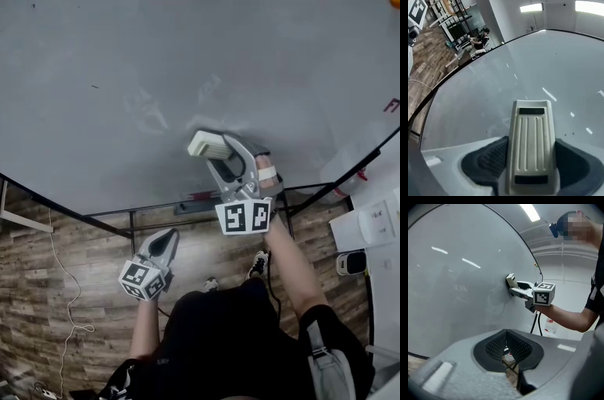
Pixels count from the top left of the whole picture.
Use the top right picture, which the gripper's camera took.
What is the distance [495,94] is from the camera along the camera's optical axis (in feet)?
0.708

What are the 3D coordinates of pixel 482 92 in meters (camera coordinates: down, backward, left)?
(-0.015, -0.248, 0.067)

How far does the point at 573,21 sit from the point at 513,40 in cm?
240.7

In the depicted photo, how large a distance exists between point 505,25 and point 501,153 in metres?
4.540

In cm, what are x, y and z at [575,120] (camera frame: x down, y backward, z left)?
(3.6, -9.7, -10.2)

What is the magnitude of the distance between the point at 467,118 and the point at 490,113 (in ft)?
0.225

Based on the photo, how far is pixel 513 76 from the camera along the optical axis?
231 millimetres

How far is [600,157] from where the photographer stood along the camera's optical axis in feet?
0.167

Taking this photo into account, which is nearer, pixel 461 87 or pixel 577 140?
pixel 577 140

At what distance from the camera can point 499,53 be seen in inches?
16.38

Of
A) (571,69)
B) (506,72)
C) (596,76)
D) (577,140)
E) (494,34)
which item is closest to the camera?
(577,140)

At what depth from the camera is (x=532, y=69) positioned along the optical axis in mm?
217

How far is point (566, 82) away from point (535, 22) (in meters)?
4.129

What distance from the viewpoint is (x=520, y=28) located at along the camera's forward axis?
10.864ft

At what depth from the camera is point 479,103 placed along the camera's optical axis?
0.223 m

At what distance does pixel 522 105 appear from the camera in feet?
0.353

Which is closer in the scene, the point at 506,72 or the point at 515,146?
the point at 515,146

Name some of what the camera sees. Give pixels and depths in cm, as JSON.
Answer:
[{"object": "eraser", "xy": [531, 137], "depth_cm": 8.6}]
